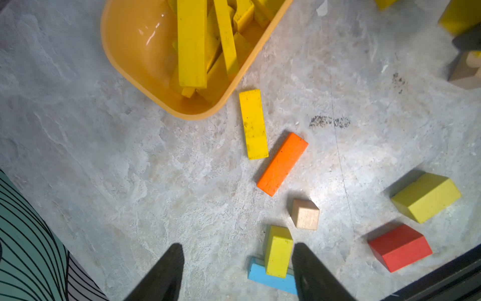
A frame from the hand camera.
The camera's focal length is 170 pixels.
Please say which way the orange-yellow tub seen at (139,23) must be moved horizontally for it to be centred in this photo.
A: left B: right
Answer:
B
Is the orange bar seen at (294,145) sitting left or right of the orange-yellow tub seen at (139,23) in the photo?
A: left B: right
Answer:
B
Estimate the width of the orange bar seen at (294,145): is it above 10 mm?
A: No B: Yes
Answer:
B
To put the blue block seen at (284,284) where the orange-yellow tub seen at (139,23) is, should it go right or left in the photo?
A: right B: left
Answer:
B
To get to the orange-yellow tub seen at (139,23), must the yellow brick seen at (279,242) move right or left in the picture?
A: right B: left
Answer:
B
Considering only the vertical axis of the image, is the orange-yellow tub seen at (139,23) down or up from the orange bar seen at (294,145)?
A: up B: down
Answer:
A
When the orange-yellow tub seen at (139,23) is moved to the blue block seen at (284,284), is the motion up or down in the image?
A: down B: up
Answer:
A
